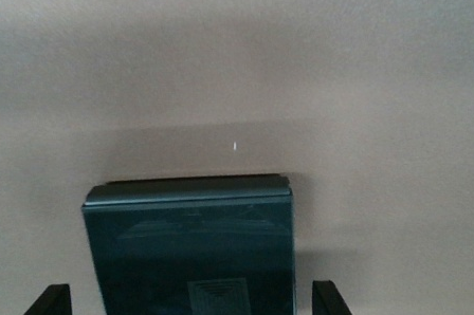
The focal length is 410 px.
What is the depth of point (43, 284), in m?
0.17
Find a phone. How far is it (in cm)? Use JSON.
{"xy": [190, 282], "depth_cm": 14.0}
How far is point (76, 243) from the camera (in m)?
0.16
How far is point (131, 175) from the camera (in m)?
0.15
